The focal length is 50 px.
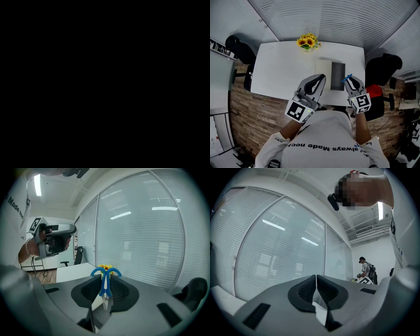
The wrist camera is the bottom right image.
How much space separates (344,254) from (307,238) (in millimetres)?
1236

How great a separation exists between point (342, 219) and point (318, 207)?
1.435 metres

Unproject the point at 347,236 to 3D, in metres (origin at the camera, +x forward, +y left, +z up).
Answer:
(2.296, -1.684, 0.785)

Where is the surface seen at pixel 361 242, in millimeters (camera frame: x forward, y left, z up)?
(2008, -2392, 448)

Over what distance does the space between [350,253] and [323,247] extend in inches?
72.16

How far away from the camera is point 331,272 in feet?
2.708

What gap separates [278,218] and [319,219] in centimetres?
77.3

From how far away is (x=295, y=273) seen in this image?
1.570ft

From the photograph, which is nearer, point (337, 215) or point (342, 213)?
point (342, 213)

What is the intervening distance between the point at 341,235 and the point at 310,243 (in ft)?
4.891

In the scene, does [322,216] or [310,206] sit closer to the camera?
[310,206]

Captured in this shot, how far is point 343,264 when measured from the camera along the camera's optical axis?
123.1 centimetres

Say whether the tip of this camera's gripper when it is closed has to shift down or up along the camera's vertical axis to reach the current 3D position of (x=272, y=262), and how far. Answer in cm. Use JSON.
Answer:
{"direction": "down", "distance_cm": 4.7}

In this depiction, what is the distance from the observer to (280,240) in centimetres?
43.8

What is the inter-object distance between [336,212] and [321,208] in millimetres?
927

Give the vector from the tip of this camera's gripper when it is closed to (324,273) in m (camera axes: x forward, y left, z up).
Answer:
(0.604, -0.135, -0.293)

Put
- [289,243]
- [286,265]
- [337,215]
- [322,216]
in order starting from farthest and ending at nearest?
[337,215]
[322,216]
[289,243]
[286,265]

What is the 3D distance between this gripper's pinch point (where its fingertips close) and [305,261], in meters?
0.489

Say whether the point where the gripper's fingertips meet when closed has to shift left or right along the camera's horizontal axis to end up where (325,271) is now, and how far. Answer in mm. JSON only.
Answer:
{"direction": "right", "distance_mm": 147}

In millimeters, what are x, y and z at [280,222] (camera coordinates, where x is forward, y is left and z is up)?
(455, 405, 340)

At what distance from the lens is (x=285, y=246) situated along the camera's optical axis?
46.2cm

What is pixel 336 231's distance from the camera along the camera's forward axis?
4.420 feet

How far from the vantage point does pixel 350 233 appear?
7.248ft

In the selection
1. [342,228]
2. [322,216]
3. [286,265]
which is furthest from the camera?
[342,228]

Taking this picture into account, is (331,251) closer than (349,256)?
Yes

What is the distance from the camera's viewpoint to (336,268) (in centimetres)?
94.3

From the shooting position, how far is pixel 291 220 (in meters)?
0.545
